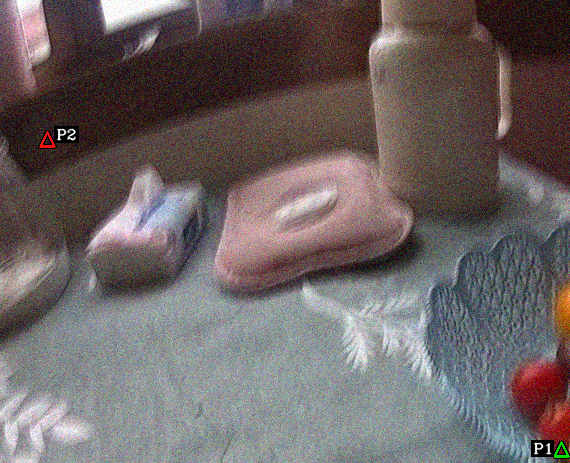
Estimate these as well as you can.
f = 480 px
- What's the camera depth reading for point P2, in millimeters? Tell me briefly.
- Approximately 616 millimeters.
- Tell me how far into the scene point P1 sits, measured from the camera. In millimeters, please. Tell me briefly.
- 171 millimeters, roughly.
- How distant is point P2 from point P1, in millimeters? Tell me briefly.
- My estimate is 687 millimeters.
